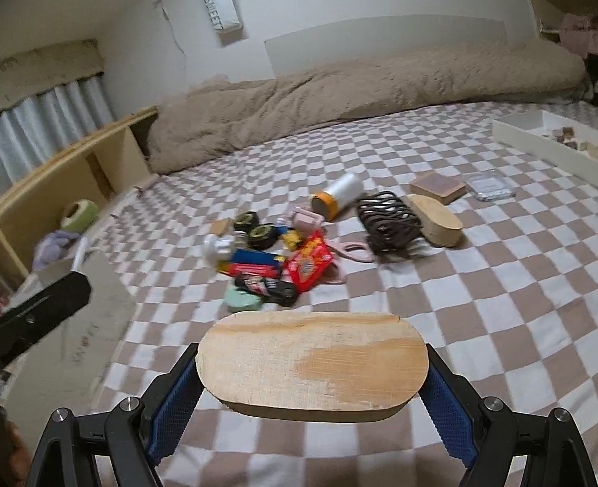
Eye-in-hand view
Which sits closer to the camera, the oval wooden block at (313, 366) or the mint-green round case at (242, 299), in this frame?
The oval wooden block.
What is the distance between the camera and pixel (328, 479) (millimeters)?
130 mm.
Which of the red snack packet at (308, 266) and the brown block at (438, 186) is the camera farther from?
The brown block.
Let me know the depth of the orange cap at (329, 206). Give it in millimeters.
381 mm.
